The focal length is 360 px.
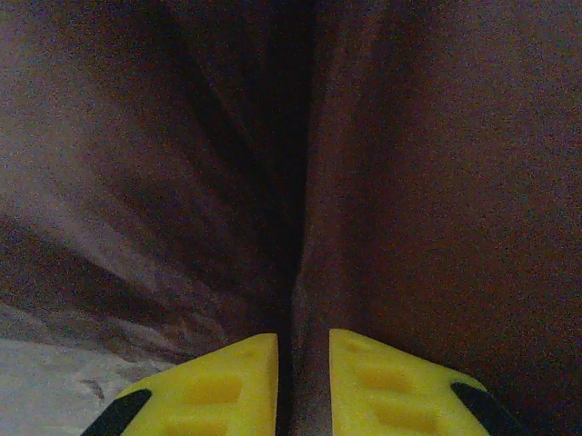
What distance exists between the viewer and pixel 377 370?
7.2cm

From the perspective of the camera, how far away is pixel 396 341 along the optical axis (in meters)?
0.078

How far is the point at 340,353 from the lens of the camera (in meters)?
0.077

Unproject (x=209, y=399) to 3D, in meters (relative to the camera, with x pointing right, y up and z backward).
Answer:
(-0.017, -0.036, -0.070)

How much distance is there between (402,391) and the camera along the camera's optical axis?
0.070m

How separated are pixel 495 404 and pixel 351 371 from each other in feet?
0.081

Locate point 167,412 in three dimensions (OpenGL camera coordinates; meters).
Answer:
(-0.021, -0.032, -0.059)

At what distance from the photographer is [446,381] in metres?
0.064

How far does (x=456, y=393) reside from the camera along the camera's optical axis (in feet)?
0.199

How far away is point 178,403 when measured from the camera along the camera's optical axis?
0.061 meters

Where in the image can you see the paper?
(409,182)

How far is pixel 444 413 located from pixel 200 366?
0.153 ft

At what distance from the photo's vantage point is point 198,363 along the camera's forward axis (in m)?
0.074
